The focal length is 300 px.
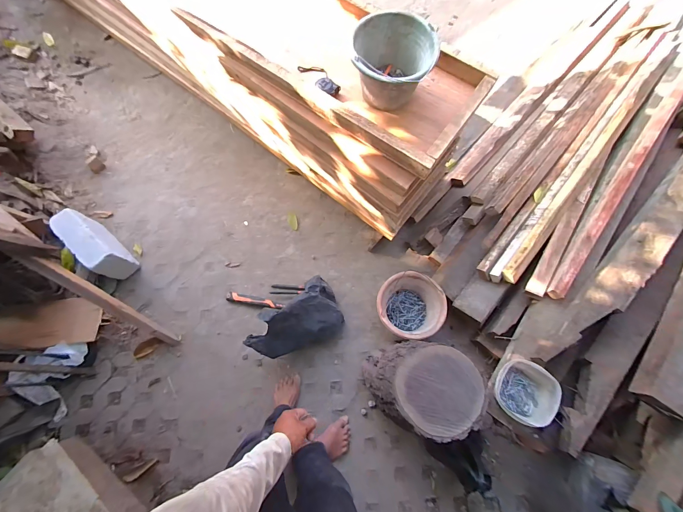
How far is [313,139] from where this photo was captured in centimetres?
105.4

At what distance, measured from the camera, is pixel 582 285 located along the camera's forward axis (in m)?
1.024

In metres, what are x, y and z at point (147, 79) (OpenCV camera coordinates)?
(-1.037, -0.945, 1.610)

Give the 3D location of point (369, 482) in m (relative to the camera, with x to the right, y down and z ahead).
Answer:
(0.103, 0.839, 1.113)

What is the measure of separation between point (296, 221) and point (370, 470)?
3.451 feet

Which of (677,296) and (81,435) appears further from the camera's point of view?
(81,435)

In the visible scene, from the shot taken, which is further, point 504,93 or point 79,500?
point 504,93

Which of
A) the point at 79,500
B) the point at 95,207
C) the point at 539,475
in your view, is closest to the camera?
the point at 79,500

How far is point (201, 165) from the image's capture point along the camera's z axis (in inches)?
57.66

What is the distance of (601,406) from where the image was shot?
38.92 inches

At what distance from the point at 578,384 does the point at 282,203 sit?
4.477 ft

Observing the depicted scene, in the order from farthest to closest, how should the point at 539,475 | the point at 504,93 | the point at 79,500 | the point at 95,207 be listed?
the point at 504,93
the point at 95,207
the point at 539,475
the point at 79,500

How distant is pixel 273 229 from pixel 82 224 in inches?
28.25

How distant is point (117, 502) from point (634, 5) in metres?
3.165

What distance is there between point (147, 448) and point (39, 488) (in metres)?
0.286

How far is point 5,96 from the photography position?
1.332 m

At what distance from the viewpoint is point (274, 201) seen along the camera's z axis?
1.412 meters

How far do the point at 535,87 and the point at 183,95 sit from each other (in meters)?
1.775

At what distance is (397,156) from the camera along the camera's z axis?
0.874 meters

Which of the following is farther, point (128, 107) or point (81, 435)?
point (128, 107)

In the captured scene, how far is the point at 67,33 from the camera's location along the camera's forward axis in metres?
1.629

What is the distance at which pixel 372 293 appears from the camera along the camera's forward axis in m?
1.342

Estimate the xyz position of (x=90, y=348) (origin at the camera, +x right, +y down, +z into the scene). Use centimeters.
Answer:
(-99.3, 36.6, 118.7)
